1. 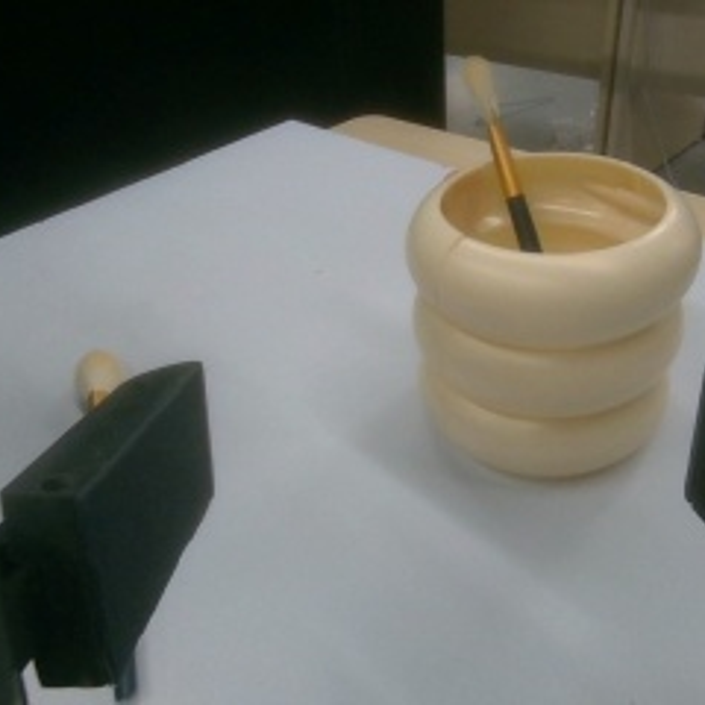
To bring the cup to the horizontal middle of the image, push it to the left.
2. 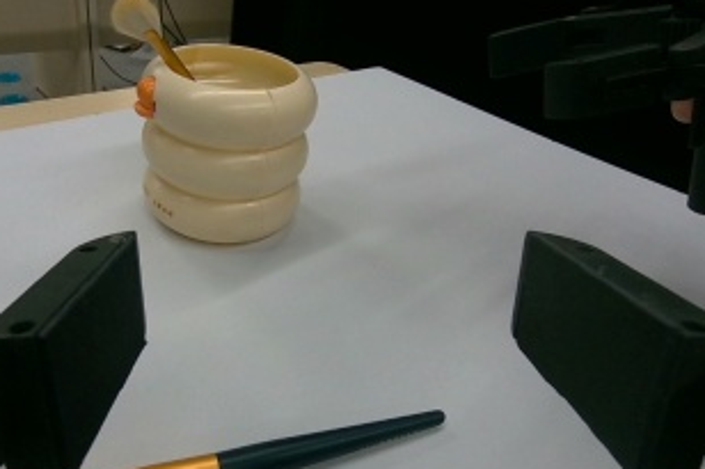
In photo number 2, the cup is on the left.
